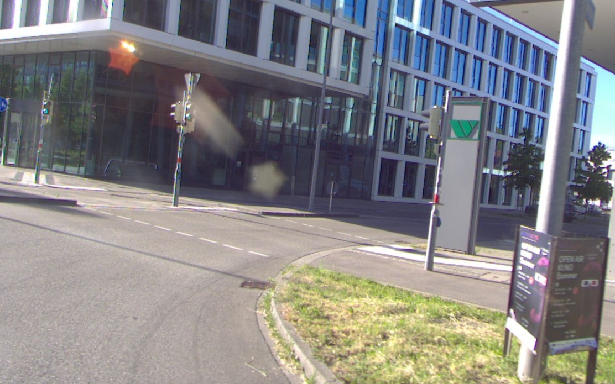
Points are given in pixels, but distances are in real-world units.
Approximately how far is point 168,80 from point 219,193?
22.1 ft

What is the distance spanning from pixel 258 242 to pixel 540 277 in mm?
8651

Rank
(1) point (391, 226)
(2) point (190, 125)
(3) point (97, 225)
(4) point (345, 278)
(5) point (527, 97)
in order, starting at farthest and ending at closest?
(5) point (527, 97) → (1) point (391, 226) → (2) point (190, 125) → (3) point (97, 225) → (4) point (345, 278)

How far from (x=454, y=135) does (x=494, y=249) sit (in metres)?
4.26

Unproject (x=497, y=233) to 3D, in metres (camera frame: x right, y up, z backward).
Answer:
(8.76, -1.86, -24.78)

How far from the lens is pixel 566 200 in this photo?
4192mm

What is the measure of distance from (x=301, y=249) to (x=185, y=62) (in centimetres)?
1944

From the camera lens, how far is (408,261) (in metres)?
12.1

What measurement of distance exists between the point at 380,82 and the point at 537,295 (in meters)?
39.6

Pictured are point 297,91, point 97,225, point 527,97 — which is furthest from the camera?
point 527,97

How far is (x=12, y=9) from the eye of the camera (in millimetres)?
29624

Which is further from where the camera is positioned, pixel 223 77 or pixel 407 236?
pixel 223 77

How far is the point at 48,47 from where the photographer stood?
29.1 meters

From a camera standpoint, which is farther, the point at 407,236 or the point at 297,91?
the point at 297,91

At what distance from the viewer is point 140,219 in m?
13.3

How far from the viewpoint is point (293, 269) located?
9237 mm

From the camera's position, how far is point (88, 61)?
28.8 m

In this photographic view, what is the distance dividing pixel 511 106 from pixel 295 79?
31.7 metres

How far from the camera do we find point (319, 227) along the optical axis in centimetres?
1744

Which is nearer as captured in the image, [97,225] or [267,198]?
[97,225]

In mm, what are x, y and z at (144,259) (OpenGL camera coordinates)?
(-2509, -1009, -8533)

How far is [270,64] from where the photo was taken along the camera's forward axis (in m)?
29.4

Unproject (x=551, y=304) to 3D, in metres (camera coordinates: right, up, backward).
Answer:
(1.75, -0.77, -3.84)
